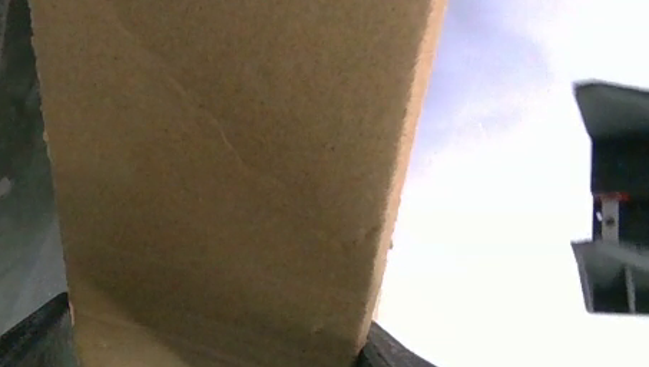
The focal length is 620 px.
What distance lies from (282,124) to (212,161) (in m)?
0.013

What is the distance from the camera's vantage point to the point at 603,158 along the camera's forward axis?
43.5cm

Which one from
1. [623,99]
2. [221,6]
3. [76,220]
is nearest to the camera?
[221,6]

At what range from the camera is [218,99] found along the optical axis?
0.091 metres

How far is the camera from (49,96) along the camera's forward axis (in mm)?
96

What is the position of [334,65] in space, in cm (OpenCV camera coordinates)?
(0.1, -1.6, 8.6)

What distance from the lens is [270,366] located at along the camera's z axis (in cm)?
11.6

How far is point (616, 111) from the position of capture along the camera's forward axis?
0.407m

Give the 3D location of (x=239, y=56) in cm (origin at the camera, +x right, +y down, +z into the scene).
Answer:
(-1.2, -1.8, 8.8)

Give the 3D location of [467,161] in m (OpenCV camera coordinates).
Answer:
(0.168, -0.025, 0.777)

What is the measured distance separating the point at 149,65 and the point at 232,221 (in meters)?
0.028

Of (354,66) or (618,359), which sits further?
(618,359)

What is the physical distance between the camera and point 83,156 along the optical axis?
0.330 ft

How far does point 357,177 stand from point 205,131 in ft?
0.079

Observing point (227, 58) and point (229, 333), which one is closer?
point (227, 58)

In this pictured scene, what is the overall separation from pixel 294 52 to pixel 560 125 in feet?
2.332

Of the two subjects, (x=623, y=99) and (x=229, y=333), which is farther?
(x=623, y=99)

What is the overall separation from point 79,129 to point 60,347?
4.2 cm

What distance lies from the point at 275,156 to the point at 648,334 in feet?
2.599

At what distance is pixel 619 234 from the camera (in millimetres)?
423

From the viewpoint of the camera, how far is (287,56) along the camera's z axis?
3.40 inches

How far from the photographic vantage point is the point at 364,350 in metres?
0.108

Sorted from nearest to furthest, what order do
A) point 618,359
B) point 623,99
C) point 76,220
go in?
point 76,220
point 623,99
point 618,359
